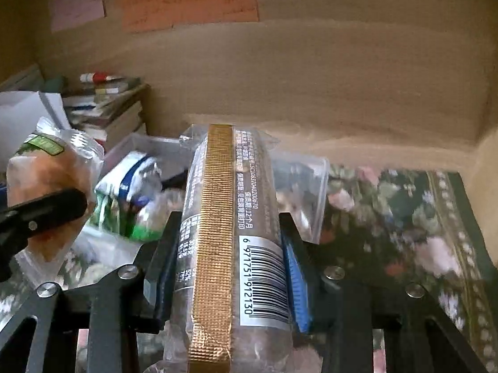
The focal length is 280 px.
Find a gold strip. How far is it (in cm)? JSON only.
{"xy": [210, 348], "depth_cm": 6.3}
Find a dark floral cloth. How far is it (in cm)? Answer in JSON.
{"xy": [390, 225], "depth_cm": 26.7}
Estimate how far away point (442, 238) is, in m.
0.231
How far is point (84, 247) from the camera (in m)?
0.258
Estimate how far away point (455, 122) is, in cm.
27.2
